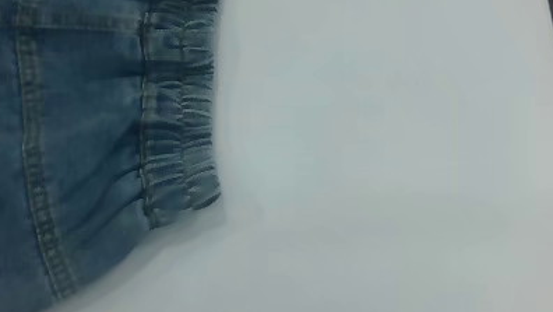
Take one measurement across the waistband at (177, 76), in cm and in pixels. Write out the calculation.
Real span ≈ 4.3 cm
Endpoints: (143, 75), (212, 77)
Span in pixels = √((212 − 143)² + (77 − 75)²) = 69 px
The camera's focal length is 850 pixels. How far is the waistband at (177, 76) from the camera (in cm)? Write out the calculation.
Distance from the camera = focal length × real span / span in pixels = 850 × 4.3 / 69 = 53.0 cm
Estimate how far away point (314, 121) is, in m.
0.52
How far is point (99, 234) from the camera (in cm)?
46.9
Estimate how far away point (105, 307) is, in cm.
44.8
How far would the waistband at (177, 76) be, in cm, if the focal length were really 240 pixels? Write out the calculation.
Distance from the camera = focal length × real span / span in pixels = 240 × 4.3 / 69 = 15.0 cm
